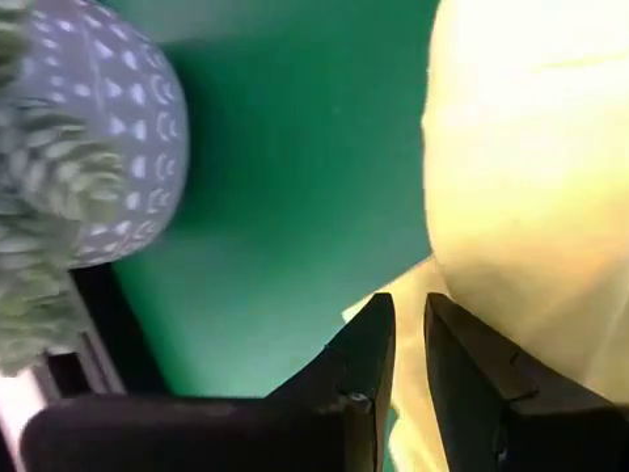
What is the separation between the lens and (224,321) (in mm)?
171

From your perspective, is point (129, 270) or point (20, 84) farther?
point (129, 270)

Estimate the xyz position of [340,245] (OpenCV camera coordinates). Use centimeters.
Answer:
(0.8, 0.3, 13.6)

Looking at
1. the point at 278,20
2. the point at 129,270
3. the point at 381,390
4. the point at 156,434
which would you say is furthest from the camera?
the point at 129,270

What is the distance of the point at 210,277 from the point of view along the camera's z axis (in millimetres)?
173

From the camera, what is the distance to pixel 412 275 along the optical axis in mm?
122

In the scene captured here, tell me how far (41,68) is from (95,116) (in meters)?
0.015

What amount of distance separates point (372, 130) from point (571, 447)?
101mm

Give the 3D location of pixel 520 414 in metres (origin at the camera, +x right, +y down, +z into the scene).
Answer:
(0.026, 0.022, 0.050)

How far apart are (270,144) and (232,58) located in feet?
0.117

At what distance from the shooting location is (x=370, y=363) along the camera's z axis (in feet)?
0.221

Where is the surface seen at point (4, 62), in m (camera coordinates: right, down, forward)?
(-0.060, -0.034, 0.089)

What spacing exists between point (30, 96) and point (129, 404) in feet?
0.305

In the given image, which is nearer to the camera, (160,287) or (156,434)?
(156,434)

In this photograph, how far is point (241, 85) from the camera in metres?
0.154

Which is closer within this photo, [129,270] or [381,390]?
[381,390]

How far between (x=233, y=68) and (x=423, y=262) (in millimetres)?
97

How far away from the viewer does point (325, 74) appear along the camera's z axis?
134 millimetres

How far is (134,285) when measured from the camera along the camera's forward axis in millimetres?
202

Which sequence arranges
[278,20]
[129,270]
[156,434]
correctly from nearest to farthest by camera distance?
[156,434], [278,20], [129,270]

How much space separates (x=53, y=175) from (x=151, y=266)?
0.354 ft

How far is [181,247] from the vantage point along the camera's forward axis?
0.593 ft

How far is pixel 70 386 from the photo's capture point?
21.2 centimetres
